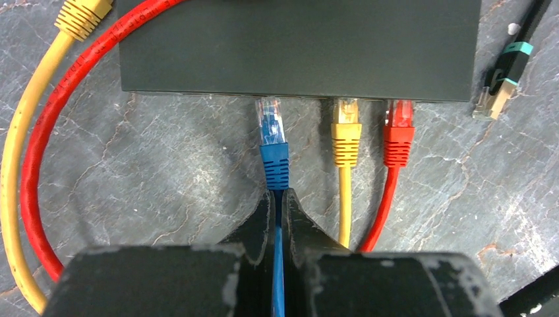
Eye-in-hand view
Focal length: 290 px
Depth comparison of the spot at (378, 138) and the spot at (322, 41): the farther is the spot at (378, 138).
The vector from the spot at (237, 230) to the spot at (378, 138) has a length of 10.2 centimeters.
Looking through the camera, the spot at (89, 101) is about 14.1 centimeters away.
